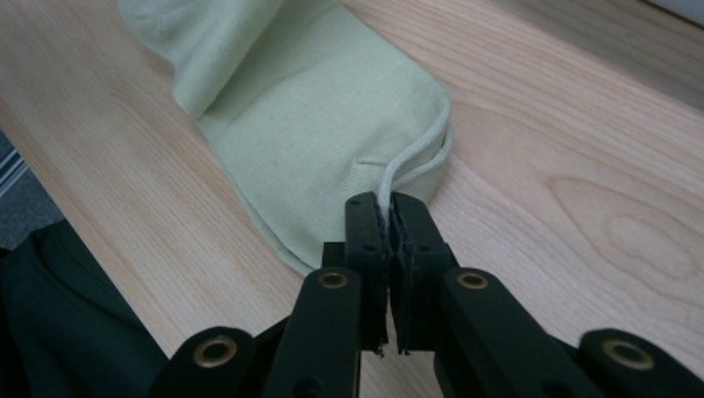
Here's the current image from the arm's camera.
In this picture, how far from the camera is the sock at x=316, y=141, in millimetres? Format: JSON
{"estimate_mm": 125}
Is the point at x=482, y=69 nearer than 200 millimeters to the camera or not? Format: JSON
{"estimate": true}
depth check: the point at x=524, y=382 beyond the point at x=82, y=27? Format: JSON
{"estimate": false}
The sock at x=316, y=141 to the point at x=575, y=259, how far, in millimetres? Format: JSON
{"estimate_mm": 90}
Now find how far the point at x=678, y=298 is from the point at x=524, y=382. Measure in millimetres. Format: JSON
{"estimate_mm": 91}
